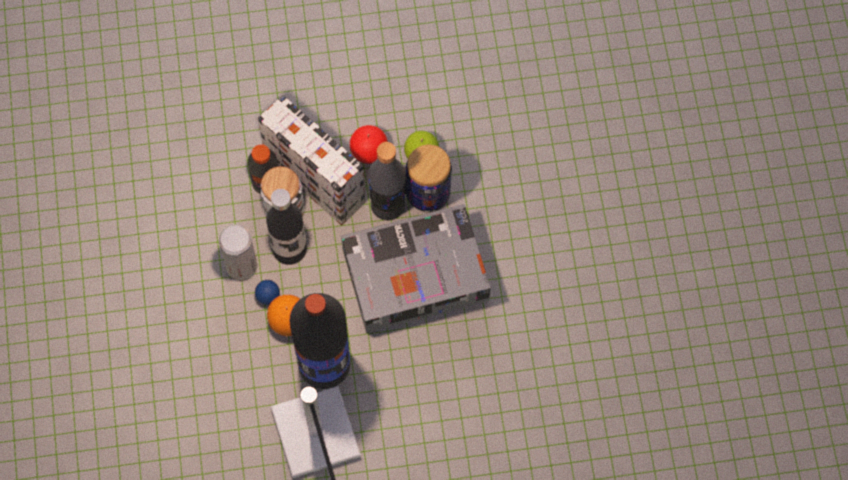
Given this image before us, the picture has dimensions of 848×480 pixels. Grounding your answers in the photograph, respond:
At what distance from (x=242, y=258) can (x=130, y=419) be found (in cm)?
32.3

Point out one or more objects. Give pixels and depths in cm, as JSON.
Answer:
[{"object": "can", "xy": [238, 252], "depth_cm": 288.3}]

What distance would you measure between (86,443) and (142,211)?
41.4 cm

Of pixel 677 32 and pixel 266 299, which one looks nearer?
pixel 266 299

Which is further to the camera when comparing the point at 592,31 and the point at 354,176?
the point at 592,31

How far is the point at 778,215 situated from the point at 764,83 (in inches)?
9.89

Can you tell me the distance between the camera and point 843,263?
3027 millimetres

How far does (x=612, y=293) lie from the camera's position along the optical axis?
9.855 ft

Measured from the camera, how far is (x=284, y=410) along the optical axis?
2911 millimetres

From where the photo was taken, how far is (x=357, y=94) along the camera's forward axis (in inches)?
123.26

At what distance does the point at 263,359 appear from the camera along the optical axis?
2.957m

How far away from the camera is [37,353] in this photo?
2.957 metres

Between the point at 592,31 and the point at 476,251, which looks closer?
the point at 476,251

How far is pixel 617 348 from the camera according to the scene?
2969 millimetres

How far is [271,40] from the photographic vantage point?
10.390 feet

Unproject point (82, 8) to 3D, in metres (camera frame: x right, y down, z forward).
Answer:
(-0.612, -0.415, 3.186)

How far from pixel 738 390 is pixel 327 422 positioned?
2.237ft

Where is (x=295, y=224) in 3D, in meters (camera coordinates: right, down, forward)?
(-0.208, -0.025, 2.879)
